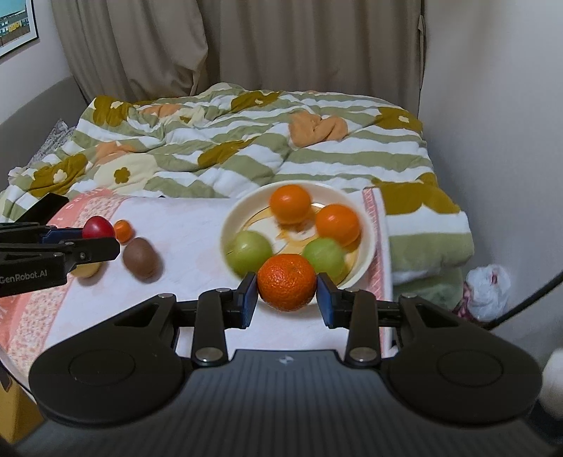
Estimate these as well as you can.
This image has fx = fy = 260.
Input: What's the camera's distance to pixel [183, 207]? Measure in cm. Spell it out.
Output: Forty-two centimetres.
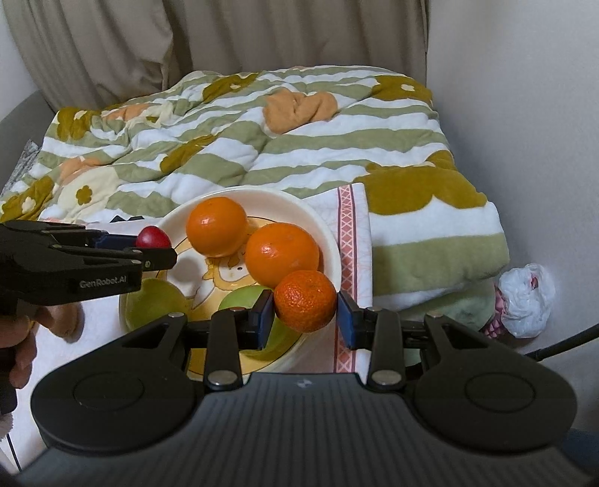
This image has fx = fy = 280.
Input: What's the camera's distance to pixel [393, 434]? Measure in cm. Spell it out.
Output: Four centimetres.
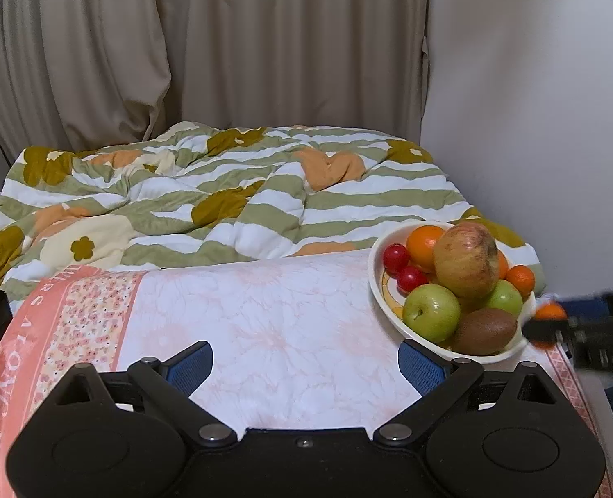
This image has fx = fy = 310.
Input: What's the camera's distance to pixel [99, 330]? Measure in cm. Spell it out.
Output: Twenty-seven centimetres.
